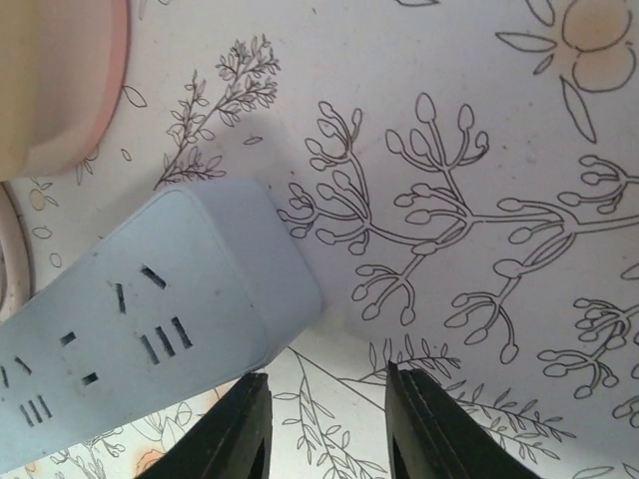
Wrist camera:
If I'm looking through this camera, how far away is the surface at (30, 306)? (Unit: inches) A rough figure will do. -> Maybe 5 inches.
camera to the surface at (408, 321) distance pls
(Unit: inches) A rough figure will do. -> 4 inches from the camera.
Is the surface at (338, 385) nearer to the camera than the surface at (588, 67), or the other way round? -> The surface at (588, 67) is closest.
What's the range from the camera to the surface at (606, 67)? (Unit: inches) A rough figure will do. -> Somewhere near 3 inches.
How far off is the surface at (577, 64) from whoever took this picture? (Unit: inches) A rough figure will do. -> 3 inches, roughly.
